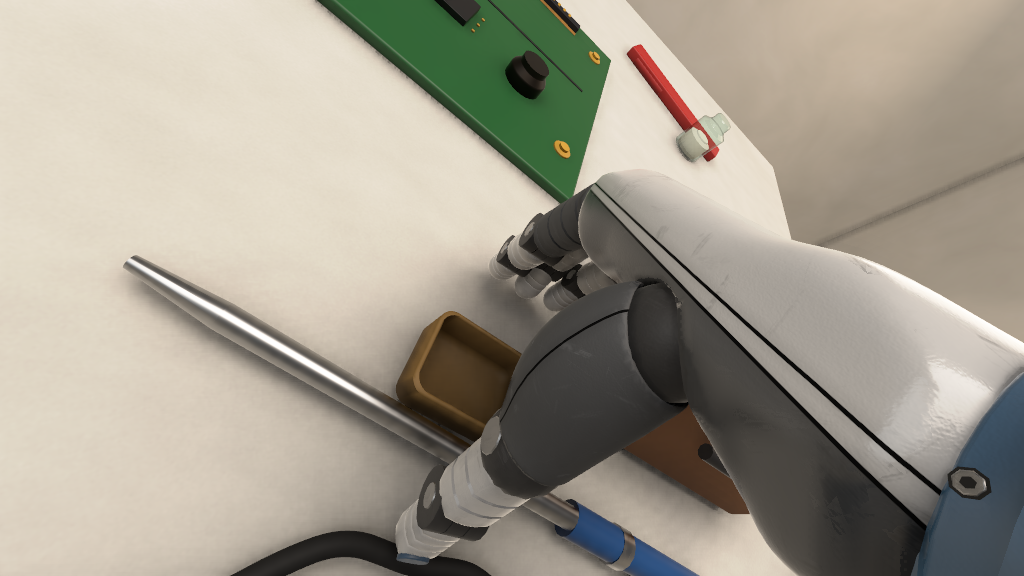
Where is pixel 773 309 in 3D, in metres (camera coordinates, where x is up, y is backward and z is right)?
(-0.004, -0.079, 0.051)

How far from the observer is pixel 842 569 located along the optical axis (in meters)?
0.065

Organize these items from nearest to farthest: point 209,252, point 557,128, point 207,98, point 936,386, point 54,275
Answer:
point 936,386 → point 54,275 → point 209,252 → point 207,98 → point 557,128

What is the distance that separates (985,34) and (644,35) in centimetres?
147.8

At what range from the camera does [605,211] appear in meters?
0.143

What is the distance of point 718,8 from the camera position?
1.509m

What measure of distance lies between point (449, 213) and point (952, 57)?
210.3 centimetres

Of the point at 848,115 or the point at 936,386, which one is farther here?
the point at 848,115

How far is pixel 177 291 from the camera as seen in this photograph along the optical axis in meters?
0.174

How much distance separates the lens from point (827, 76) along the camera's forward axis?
5.168ft

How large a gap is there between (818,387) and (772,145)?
2.171 meters

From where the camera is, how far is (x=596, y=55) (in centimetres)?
57.7

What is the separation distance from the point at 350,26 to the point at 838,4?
1.839 m

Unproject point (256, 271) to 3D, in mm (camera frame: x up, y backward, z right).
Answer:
(9, -215, -135)

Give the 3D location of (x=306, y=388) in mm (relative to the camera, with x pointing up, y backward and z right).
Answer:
(-51, -206, -104)

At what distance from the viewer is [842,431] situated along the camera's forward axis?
0.206 ft

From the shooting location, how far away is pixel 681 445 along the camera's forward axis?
0.896 feet

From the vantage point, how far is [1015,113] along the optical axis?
150.8cm

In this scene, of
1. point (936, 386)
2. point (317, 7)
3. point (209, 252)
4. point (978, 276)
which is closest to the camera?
point (936, 386)

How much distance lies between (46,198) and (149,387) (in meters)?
0.095

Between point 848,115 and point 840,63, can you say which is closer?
point 840,63

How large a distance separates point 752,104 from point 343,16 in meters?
1.888

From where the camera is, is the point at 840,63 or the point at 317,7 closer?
the point at 317,7
